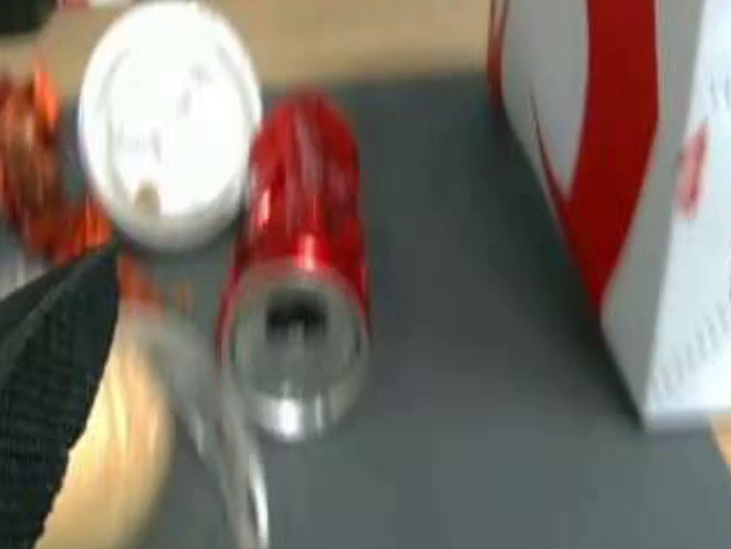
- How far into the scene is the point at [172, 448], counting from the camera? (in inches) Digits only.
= 11.1
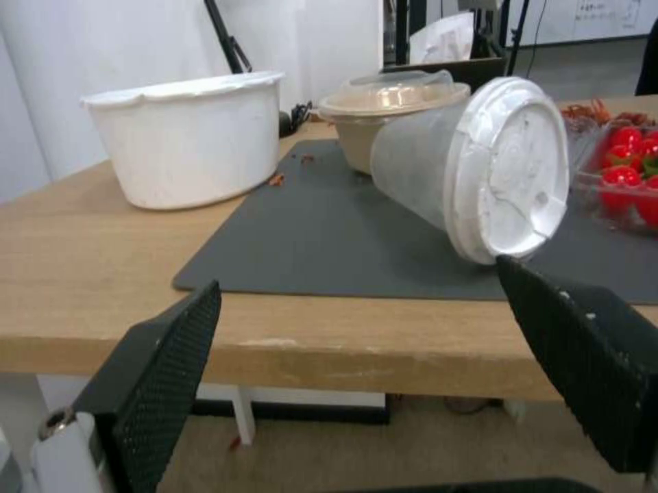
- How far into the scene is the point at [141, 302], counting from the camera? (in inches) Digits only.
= 9.6
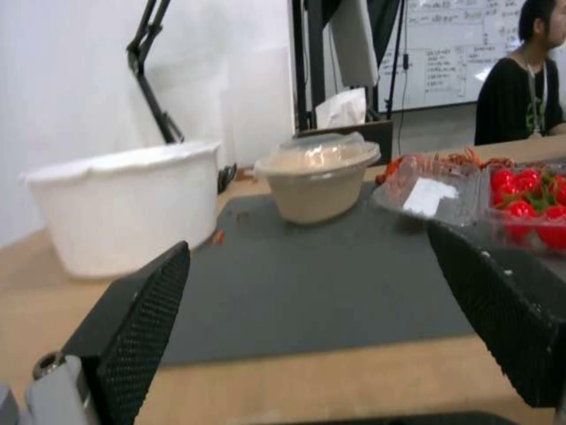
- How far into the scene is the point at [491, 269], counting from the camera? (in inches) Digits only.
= 3.2
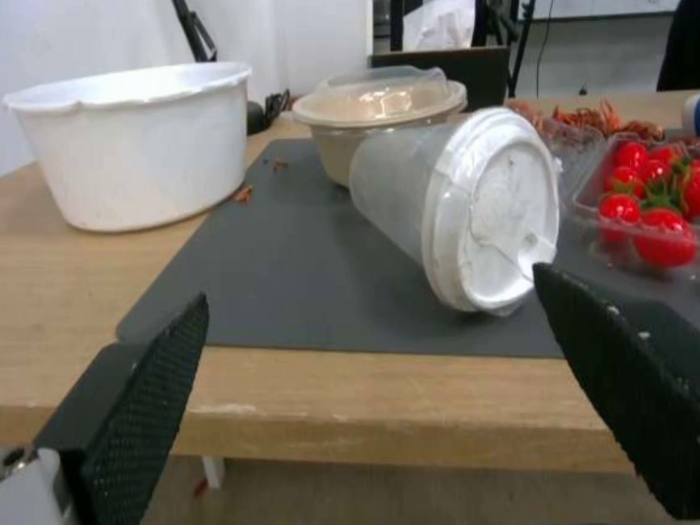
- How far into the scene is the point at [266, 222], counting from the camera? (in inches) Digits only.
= 14.4
